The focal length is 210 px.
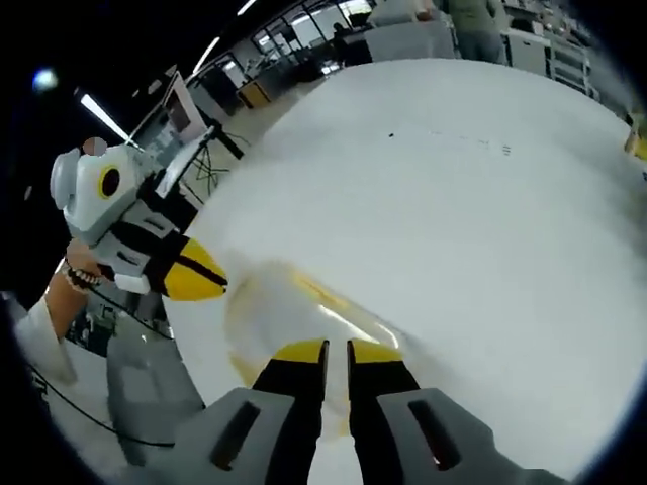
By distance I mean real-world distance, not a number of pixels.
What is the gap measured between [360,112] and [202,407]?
729 millimetres

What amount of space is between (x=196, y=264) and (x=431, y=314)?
0.744ft

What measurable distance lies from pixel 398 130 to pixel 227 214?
1.379 ft

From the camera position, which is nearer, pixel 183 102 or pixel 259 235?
pixel 259 235

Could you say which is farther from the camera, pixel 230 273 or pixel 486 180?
pixel 230 273

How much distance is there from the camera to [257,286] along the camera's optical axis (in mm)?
313

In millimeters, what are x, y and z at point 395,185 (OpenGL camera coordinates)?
(92, 86, -291)

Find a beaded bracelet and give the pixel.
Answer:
(80,274)

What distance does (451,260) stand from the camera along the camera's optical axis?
8.18 inches

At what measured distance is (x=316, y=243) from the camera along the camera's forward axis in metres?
0.302

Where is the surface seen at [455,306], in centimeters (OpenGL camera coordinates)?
(12.4, -6.2, -18.3)

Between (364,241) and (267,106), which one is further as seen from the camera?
(267,106)

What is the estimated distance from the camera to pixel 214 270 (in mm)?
164

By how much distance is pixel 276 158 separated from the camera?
50.1cm

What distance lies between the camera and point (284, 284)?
29.1 cm

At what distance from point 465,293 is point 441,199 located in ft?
0.414

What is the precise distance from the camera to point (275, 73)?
361.2 centimetres

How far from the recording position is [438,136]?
0.303 m
